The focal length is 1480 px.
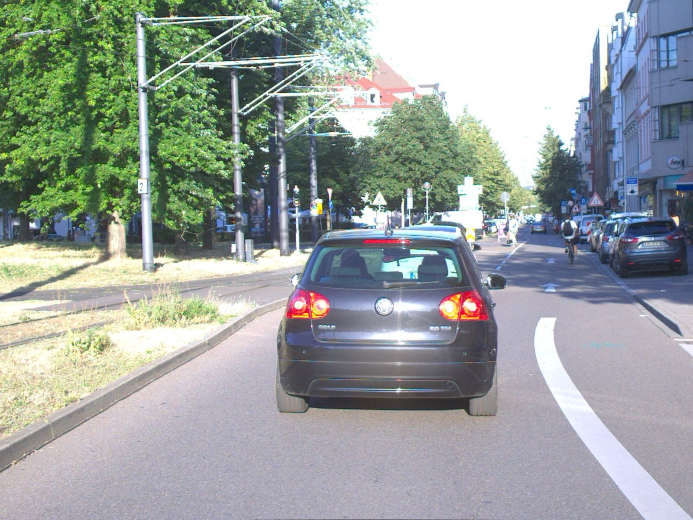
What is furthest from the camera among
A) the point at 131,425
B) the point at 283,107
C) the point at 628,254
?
the point at 283,107

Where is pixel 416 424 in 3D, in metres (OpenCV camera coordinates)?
(0.52, 1.22, 11.12)

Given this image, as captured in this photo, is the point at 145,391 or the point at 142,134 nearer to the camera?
the point at 145,391

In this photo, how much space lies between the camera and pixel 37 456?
950cm

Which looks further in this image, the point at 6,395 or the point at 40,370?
the point at 40,370

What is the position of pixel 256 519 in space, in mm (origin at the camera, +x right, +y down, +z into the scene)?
(-472, 1345, 7769)

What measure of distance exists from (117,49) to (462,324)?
34041 mm

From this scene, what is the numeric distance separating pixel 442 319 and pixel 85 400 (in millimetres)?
2917

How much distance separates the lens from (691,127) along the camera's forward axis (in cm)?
6761

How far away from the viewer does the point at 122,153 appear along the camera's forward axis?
4384cm

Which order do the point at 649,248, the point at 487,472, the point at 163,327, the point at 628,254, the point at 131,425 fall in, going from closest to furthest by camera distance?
the point at 487,472 → the point at 131,425 → the point at 163,327 → the point at 649,248 → the point at 628,254

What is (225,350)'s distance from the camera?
16929 mm

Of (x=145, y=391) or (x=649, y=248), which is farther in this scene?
(x=649, y=248)

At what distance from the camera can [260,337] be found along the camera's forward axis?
1901 cm

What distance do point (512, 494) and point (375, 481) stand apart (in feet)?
2.73

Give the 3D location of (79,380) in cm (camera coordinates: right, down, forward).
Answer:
(-243, 108, 1351)

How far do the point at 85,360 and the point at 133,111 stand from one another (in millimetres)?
30410

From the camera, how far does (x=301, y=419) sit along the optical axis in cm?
1117

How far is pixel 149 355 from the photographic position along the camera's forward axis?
1561 cm

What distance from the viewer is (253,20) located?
4619 cm

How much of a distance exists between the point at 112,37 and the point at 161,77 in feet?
6.05

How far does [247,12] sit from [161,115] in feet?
18.9

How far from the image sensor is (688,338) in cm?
1886
